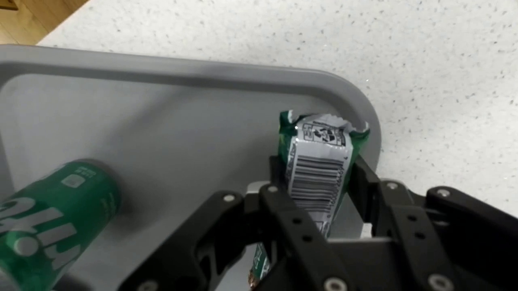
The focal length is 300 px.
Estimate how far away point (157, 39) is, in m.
0.203
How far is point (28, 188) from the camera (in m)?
0.189
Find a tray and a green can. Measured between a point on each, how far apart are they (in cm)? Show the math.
Tray: pixel (182, 117), depth: about 22.1 cm
Green can: pixel (61, 222), depth: about 17.5 cm
Difference in the image plane: about 8.9 cm
Depth difference = 22.1 - 17.5 = 4.6 cm
Distance = sqrt(difference in the image plane^2 + depth difference^2) = sqrt(8.9^2 + 4.6^2) = 10.0 cm
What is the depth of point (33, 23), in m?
1.026
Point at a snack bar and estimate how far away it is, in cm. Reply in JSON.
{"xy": [319, 174], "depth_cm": 15.1}
